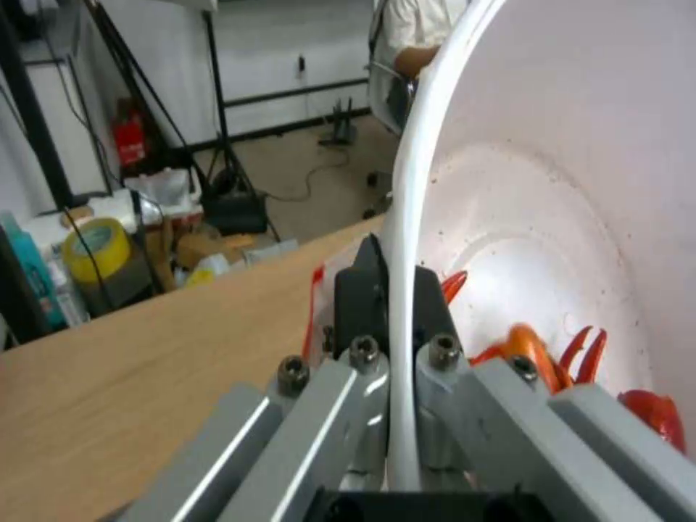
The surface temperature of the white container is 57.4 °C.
I need the depth offset of pixel (x=100, y=61) relative to pixel (x=225, y=290), please. No need to be exact. 1502 millimeters.
I need to know which is nearer the camera, pixel (x=674, y=249) or pixel (x=315, y=173). Pixel (x=674, y=249).
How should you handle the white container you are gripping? Keep a firm, steady grip on its rim and avoid tilting it suddenly, so that the things inside don't spill out.
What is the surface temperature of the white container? The surface temperature of the white container is 57.4 °C.
What depth would a depth sensor at the camera report for the bowl at (x=551, y=217)? No need to be exact. 207 millimeters.
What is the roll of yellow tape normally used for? It is normally used for sticking, sealing or binding things together.
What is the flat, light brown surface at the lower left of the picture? It is a wooden tabletop.
